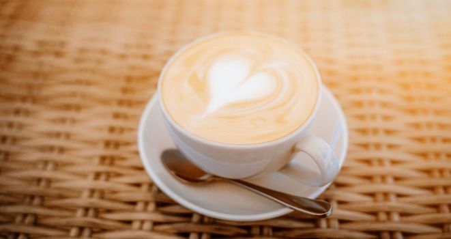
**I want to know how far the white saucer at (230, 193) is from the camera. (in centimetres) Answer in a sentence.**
From where the picture was taken, the white saucer at (230, 193) is about 36.0 centimetres away.

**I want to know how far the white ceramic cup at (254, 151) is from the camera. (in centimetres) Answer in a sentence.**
From where the picture was taken, the white ceramic cup at (254, 151) is about 31.8 centimetres away.

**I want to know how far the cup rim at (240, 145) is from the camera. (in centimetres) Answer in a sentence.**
From where the picture was taken, the cup rim at (240, 145) is about 31.6 centimetres away.

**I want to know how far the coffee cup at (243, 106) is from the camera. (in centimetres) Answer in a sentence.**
From where the picture was taken, the coffee cup at (243, 106) is about 34.7 centimetres away.

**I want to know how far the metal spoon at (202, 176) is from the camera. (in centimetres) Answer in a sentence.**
From where the picture was taken, the metal spoon at (202, 176) is about 36.1 centimetres away.

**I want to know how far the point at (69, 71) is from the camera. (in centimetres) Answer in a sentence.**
From where the picture was taken, the point at (69, 71) is about 44.2 centimetres away.

